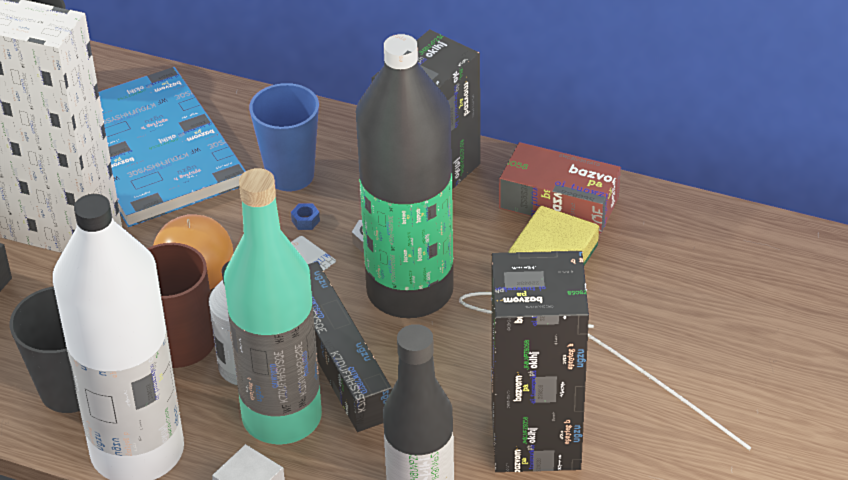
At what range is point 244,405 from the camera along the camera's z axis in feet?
6.251

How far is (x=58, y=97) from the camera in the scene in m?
1.947

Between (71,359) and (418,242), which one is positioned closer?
(71,359)

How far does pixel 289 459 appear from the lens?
6.254ft

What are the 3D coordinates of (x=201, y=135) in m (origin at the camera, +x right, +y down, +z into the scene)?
(-0.239, -0.112, 2.207)

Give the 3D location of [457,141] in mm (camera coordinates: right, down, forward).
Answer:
(35, -102, 2126)

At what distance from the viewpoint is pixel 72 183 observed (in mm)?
2026

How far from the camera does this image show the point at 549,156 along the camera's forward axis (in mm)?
2132

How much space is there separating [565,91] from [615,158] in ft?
0.351

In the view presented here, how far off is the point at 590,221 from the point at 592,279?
7.0 centimetres

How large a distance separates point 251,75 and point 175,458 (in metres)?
0.789

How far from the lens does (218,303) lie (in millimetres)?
1915

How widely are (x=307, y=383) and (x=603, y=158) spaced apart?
27.06 inches

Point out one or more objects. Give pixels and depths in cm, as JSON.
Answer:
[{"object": "bottle", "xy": [418, 414], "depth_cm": 173.2}, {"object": "box", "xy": [538, 360], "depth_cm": 178.3}]

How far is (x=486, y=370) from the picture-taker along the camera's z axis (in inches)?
77.95

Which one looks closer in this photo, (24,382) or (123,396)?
(123,396)

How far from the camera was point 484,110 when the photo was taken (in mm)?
2465

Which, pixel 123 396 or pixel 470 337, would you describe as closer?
pixel 123 396
